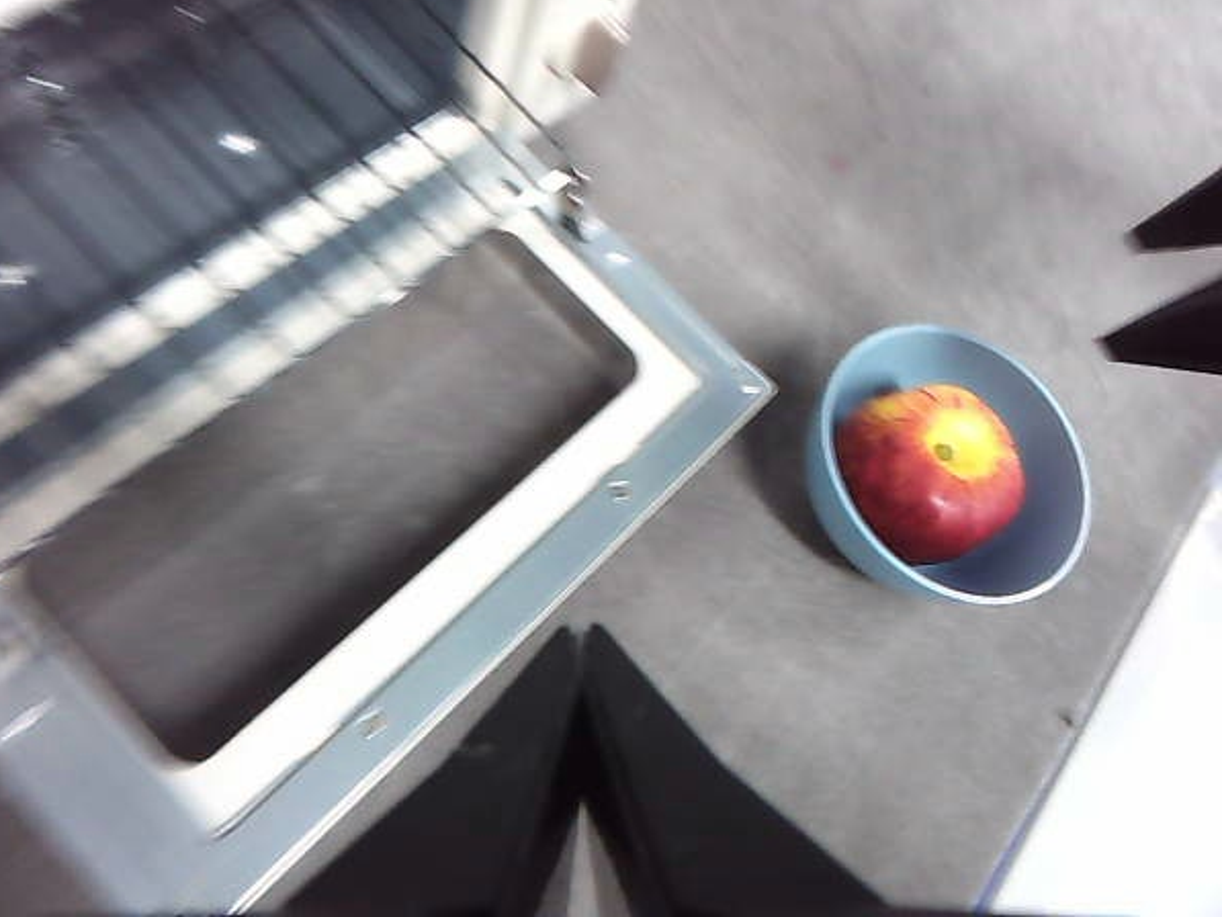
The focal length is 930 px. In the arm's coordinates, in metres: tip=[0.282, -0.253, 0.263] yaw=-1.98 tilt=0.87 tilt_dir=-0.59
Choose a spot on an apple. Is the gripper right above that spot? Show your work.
Apple: pixel (932, 473)
Spot straight below the gripper: (451, 824)
Gap right in the picture ≈ 0.176 m
Gap up in the picture ≈ 0.123 m
Picture right, in the arm's axes = (cos(yaw), sin(yaw)) = (cos(-1.98), sin(-1.98)) = (-0.398, -0.917)
Picture up, in the arm's axes = (-sin(yaw), cos(yaw)) = (0.917, -0.398)
Move = gap right · picture right + gap up · picture up = 0.176 · (-0.398, -0.917) + 0.123 · (0.917, -0.398) = (0.043, -0.210) m
Goal = tip + move = (0.282, -0.253) + (0.043, -0.210) = (0.325, -0.463) m
Distance to move = √(0.043² + (-0.210)²) = 0.214 m
Lined up (within 0.02 m)? 0.214 ≥ 0.02, so no
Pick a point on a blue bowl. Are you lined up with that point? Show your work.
Blue bowl: pixel (1051, 559)
Spot straight below the gripper: (451, 824)
Gap right in the picture ≈ 0.234 m
Gap up in the picture ≈ 0.098 m
Picture right, in the arm's axes = (cos(yaw), sin(yaw)) = (cos(-1.98), sin(-1.98)) = (-0.398, -0.917)
Picture up, in the arm's axes = (-sin(yaw), cos(yaw)) = (0.917, -0.398)
Move = gap right · picture right + gap up · picture up = 0.234 · (-0.398, -0.917) + 0.098 · (0.917, -0.398) = (-0.003, -0.254) m
Goal = tip + move = (0.282, -0.253) + (-0.003, -0.254) = (0.279, -0.507) m
Distance to move = √((-0.003)² + (-0.254)²) = 0.254 m
Lined up (within 0.02 m)? 0.254 ≥ 0.02, so no
